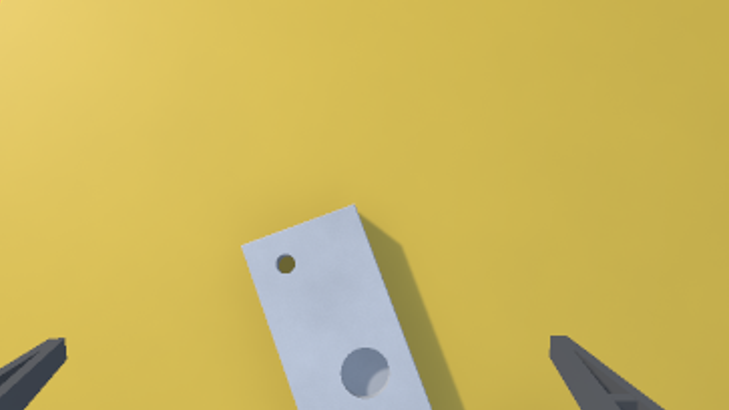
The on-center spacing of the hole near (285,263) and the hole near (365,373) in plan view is 2.7 inches.
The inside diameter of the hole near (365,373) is 1.0 inches.
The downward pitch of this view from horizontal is 82°.
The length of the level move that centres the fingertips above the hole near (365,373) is 1.4 inches.
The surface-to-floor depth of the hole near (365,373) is 0.4 inches.
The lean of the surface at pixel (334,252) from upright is 90°.
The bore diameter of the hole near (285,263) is 0.4 inches.
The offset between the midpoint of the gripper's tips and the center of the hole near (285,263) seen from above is 1.3 inches.
